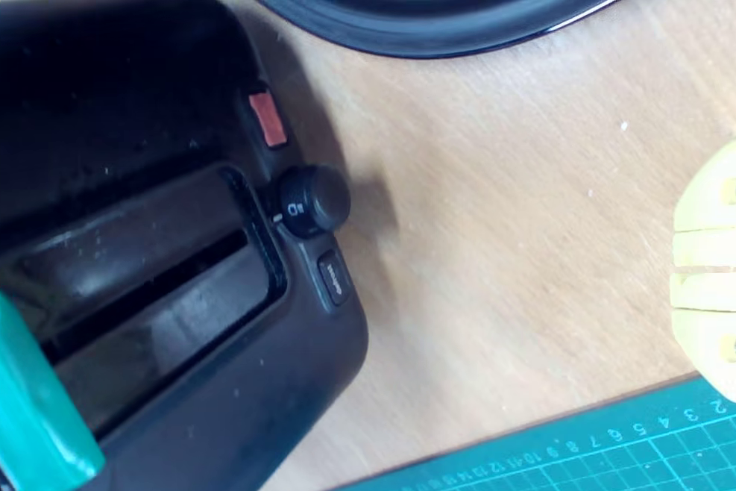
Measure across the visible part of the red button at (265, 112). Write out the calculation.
Actual span ~ 2.7 cm
Opposite edges: (258, 93), (278, 145)
Apparent span = sqrt((278 - 258)**2 + (145 - 93)**2) = 56 px
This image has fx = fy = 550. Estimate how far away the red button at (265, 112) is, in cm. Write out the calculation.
Distance from the camera = focal length * actual span / apparent span = 550 * 2.7 / 56 = 26.5 cm
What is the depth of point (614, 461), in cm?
31.3
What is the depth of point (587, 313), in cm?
28.5
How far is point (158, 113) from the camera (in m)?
0.222
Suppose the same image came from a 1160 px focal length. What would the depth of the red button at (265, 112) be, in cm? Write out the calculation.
Distance from the camera = focal length * actual span / apparent span = 1160 * 2.7 / 56 = 55.9 cm
